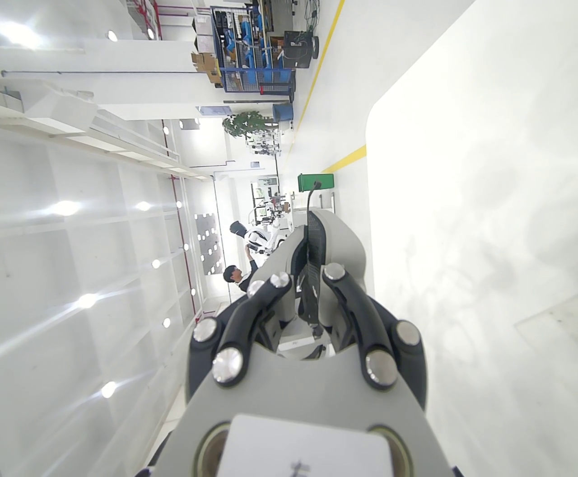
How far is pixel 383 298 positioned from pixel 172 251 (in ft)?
24.90

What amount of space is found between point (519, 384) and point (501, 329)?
5.1 cm

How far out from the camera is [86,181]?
4.37 meters

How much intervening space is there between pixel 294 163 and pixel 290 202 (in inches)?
106.96

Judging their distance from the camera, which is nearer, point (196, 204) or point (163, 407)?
point (163, 407)

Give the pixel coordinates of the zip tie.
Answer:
(309,204)

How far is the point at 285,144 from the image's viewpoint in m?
6.02

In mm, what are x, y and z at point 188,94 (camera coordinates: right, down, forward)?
(-2526, -2773, 4321)

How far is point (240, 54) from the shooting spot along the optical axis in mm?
3927

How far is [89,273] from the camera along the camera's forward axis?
13.449 ft

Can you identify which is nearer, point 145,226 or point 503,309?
point 503,309

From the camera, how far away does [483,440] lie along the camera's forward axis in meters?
0.24

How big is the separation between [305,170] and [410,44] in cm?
305.3

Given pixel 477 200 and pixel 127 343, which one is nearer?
pixel 477 200

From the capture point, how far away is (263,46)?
377.4 centimetres

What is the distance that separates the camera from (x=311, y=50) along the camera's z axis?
2.94 metres

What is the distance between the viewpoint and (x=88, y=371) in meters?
3.82

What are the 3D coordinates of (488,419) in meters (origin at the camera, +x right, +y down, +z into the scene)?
(0.214, 0.230, 0.234)
